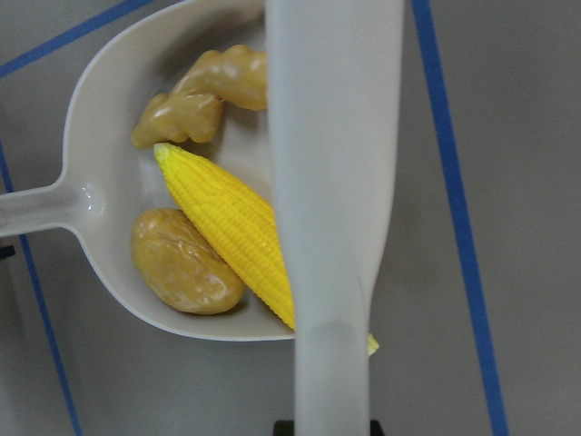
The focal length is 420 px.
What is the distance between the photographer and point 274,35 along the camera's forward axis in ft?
0.39

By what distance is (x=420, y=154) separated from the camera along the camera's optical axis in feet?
0.87

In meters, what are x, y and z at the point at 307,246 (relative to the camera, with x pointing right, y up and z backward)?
(0.004, -0.009, -0.119)

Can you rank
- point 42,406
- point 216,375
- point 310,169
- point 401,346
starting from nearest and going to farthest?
point 310,169, point 401,346, point 216,375, point 42,406

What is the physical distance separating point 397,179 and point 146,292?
0.635ft

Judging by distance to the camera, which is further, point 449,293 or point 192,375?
point 192,375

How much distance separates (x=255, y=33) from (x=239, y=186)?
10.8 centimetres

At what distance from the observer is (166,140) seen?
0.31 metres

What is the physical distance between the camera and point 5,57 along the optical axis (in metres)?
0.38

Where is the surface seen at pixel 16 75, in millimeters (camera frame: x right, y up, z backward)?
(-249, 128, -379)

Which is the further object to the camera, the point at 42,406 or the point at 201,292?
the point at 42,406

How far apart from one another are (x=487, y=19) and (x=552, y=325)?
0.18 metres

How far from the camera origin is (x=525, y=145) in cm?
24.3

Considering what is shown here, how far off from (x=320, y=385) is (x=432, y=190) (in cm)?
18.0

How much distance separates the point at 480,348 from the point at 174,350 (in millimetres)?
243

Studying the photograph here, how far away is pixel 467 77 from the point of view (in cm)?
24.8

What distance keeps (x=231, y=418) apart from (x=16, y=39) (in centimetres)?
38.1

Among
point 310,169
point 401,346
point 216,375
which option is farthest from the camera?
point 216,375

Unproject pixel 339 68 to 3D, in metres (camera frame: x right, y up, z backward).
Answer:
(0.013, 0.040, -0.113)

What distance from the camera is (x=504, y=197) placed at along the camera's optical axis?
0.827 feet

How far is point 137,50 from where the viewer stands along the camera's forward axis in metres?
0.29

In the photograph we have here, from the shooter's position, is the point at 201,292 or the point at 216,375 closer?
the point at 201,292

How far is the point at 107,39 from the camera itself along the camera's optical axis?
1.109ft
